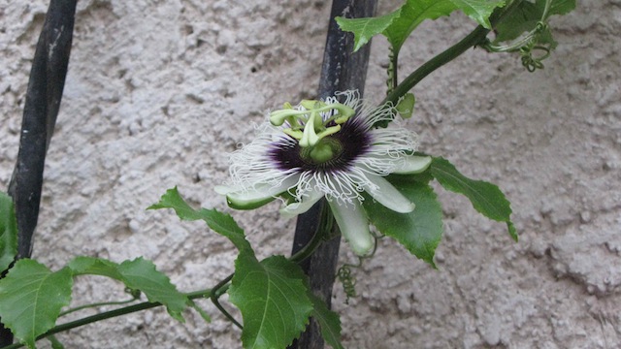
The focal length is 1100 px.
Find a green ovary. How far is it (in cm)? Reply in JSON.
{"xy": [322, 151], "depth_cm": 37.7}
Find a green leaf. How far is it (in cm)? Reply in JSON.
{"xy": [136, 280], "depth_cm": 39.7}
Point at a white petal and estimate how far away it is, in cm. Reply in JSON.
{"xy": [256, 194], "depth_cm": 37.4}
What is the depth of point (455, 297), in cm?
47.5
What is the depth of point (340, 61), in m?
0.44
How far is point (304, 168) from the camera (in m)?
0.38
